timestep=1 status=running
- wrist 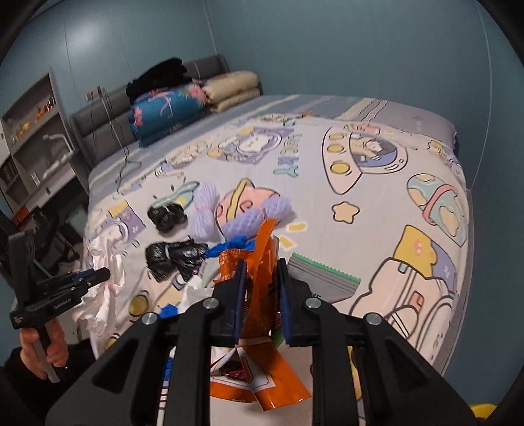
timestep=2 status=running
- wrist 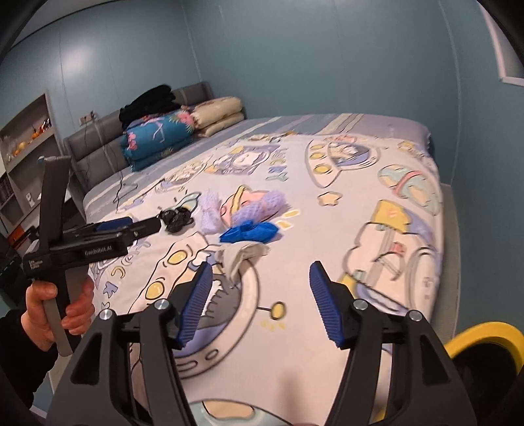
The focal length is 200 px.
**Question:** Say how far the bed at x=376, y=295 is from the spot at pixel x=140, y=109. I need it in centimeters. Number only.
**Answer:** 181

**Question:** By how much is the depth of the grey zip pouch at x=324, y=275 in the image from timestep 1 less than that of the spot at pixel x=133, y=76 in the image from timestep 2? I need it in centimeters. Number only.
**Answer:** 134

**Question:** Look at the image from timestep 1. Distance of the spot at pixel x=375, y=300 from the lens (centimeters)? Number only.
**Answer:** 19

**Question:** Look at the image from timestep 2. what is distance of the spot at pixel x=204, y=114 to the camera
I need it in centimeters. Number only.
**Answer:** 161

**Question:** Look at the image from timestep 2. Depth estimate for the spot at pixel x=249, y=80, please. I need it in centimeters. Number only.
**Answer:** 173

